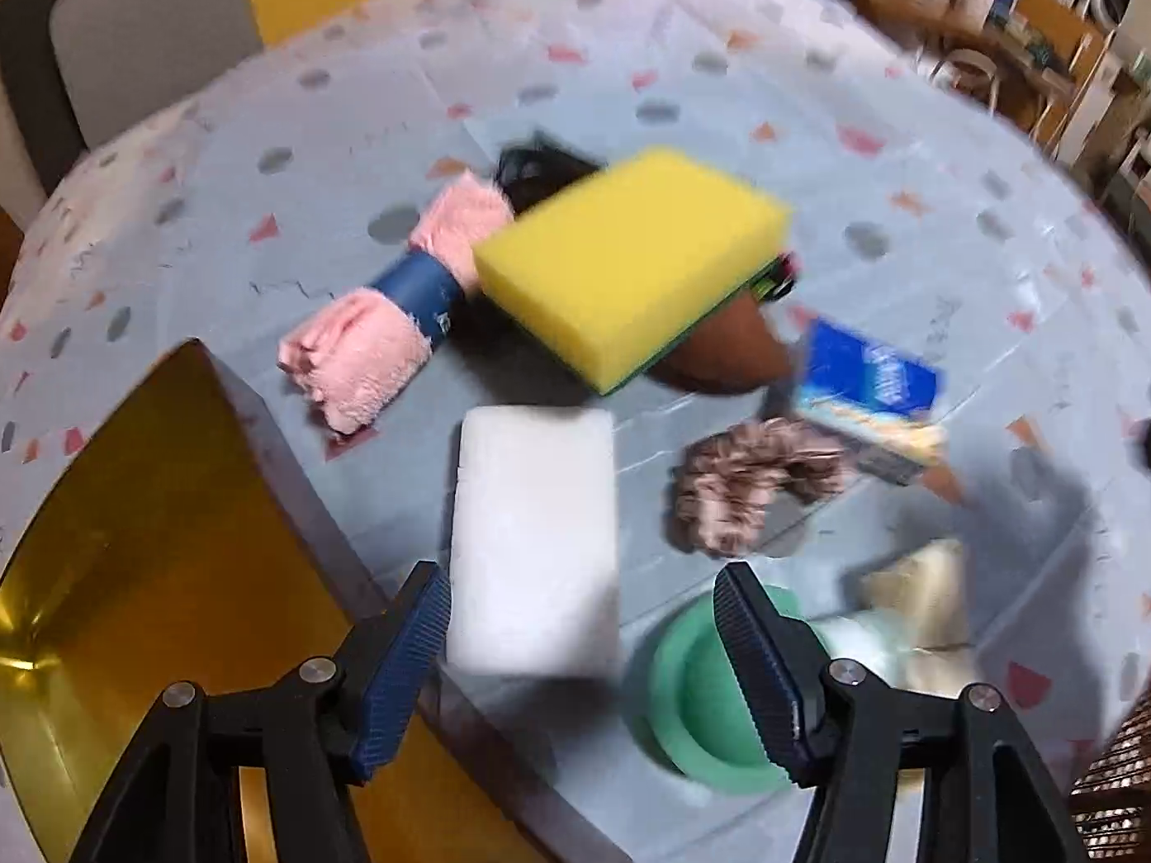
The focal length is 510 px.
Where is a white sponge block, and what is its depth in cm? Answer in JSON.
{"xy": [536, 542], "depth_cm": 16.5}
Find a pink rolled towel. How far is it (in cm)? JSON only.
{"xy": [395, 320], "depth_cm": 18.2}
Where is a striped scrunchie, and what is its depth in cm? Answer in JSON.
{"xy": [750, 485], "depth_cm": 18.0}
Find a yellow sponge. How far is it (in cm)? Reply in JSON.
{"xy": [635, 262], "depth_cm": 15.5}
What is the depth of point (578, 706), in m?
0.159
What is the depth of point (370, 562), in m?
0.179
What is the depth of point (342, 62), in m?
0.360
